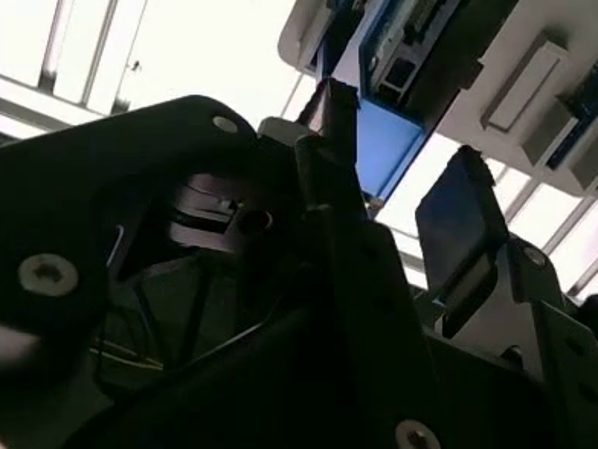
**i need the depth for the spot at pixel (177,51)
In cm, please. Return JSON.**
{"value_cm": 32.2}

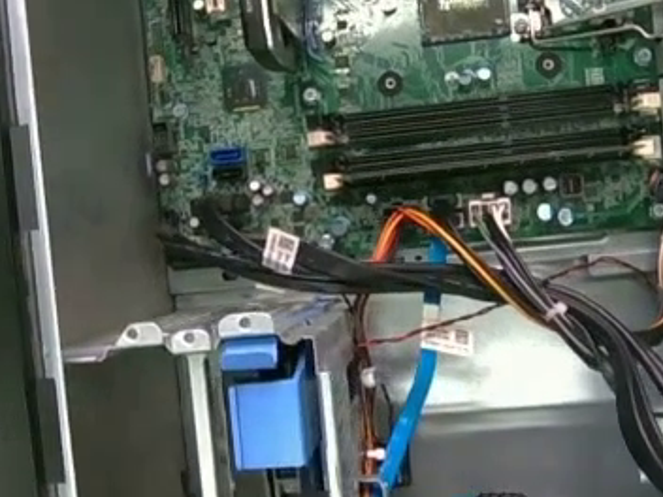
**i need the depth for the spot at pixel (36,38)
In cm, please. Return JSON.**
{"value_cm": 25.3}

